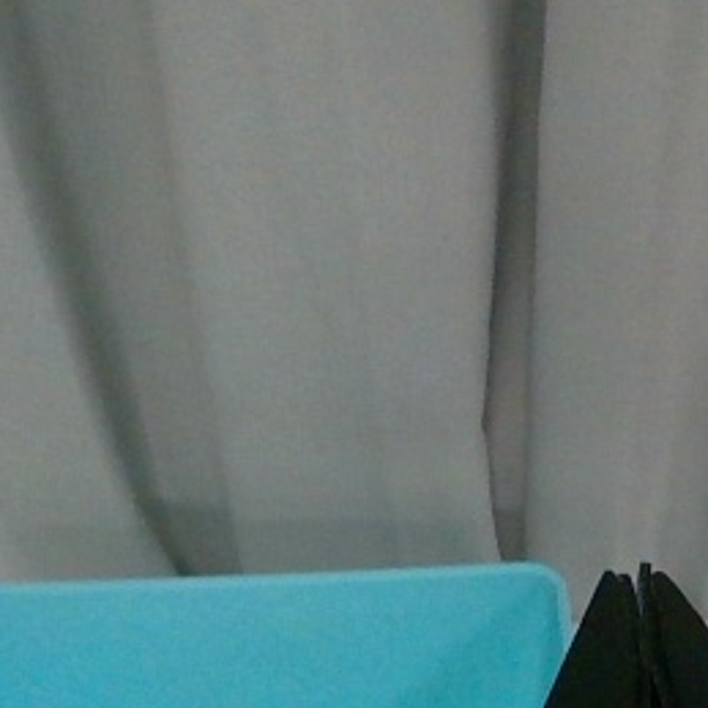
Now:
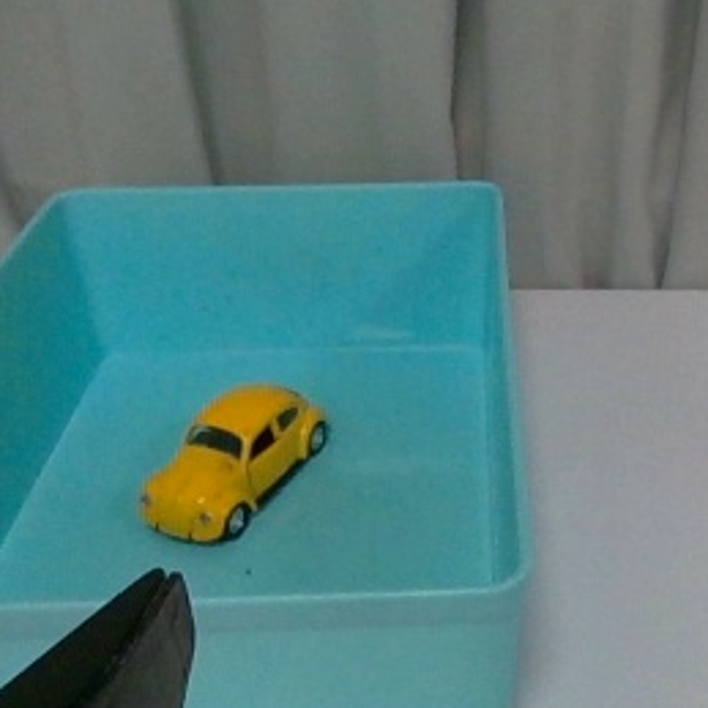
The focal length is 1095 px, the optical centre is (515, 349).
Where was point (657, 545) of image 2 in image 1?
out of view
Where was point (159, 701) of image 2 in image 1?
on the gripper
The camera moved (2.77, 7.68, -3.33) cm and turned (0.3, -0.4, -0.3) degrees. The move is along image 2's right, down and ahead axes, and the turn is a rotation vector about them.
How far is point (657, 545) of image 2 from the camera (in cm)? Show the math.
Match in image 1: out of view, so can't triangulate
Estimated depth ≈ 49.2 cm
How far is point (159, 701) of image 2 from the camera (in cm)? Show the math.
Match in image 1: it moves with the camera, so can't triangulate
Estimated depth ≈ 9.4 cm
